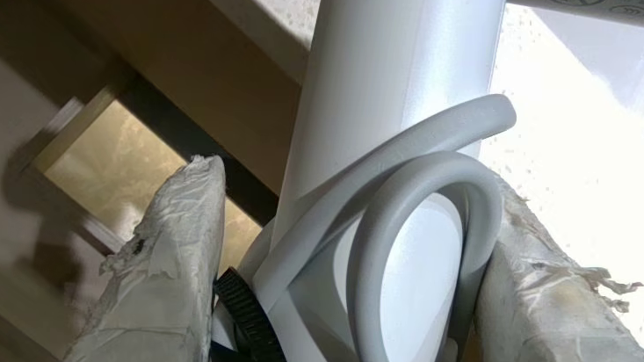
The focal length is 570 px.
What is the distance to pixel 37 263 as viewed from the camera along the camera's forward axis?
0.685m

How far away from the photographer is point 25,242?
0.683 meters

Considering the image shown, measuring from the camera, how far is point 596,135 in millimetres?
377

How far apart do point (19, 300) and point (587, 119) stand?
2.127 feet

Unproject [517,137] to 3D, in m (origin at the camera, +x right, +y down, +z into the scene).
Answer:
(0.116, -0.025, 0.346)

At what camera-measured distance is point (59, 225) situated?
69.6 cm

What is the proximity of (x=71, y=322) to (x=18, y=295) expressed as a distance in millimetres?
74

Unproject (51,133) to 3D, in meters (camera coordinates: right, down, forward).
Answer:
(-0.338, -0.058, 0.697)

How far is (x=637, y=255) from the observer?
374 mm

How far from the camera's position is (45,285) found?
68.6cm

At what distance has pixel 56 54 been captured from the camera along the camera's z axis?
0.715 m

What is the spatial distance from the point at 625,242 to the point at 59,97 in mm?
644

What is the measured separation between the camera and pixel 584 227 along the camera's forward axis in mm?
358

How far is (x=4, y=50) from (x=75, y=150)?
14.8cm

